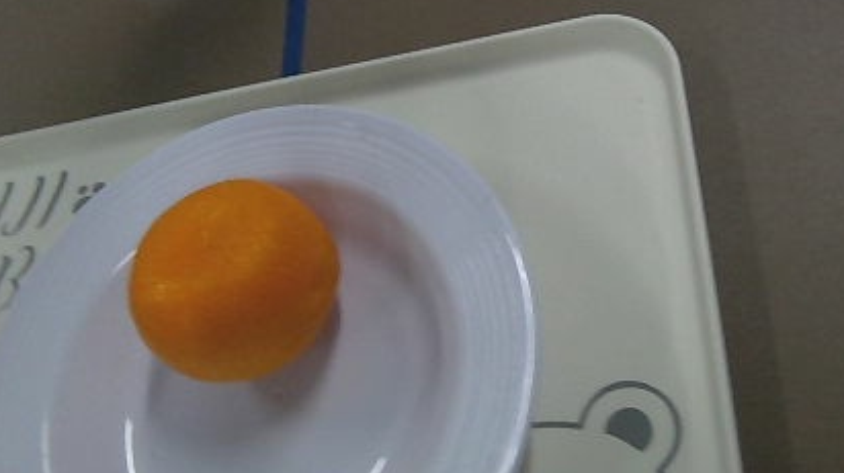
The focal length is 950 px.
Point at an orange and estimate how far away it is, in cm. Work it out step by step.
Pixel: (236, 269)
Edges: (130, 280), (336, 280)
Apparent size = 336 − 130 = 206 px
Real size ≈ 7.2 cm
Distance from the camera = focal length × real size ÷ apparent size = 950 × 7.2 ÷ 206 = 33.2 cm
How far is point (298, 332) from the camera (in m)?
0.344
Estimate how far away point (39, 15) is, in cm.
49.0
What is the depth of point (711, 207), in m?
0.361
